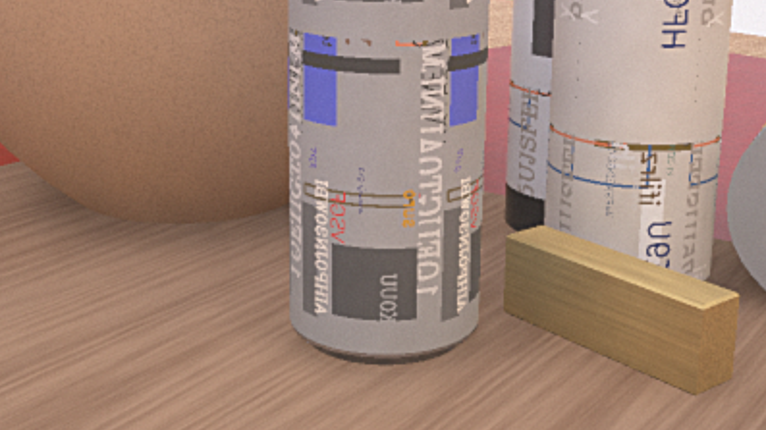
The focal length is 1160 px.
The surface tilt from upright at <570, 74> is 0 degrees.
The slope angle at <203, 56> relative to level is 80 degrees.
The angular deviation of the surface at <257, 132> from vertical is 28 degrees.
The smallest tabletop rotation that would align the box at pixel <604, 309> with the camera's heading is 39 degrees.
